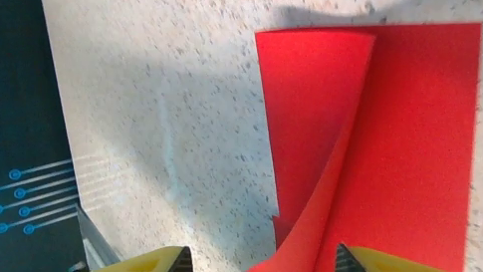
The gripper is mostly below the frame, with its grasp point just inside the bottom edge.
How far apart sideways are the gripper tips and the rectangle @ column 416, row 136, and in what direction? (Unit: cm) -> I'd say 5.6 cm to the right.
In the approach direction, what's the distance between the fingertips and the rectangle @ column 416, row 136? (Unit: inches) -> 2.2 in from the fingertips.
